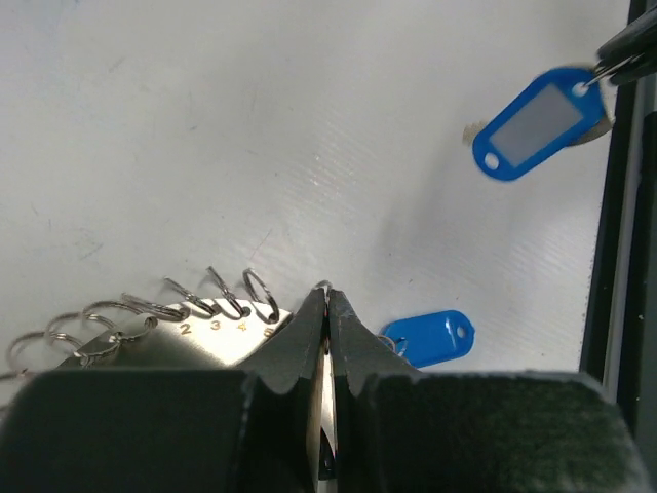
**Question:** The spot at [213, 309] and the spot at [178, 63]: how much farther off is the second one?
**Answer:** 2.9 centimeters

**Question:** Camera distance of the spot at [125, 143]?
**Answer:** 16.5 centimeters

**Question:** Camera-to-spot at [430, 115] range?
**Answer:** 22.8 centimeters

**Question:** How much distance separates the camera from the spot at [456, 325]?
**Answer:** 18.8 centimeters

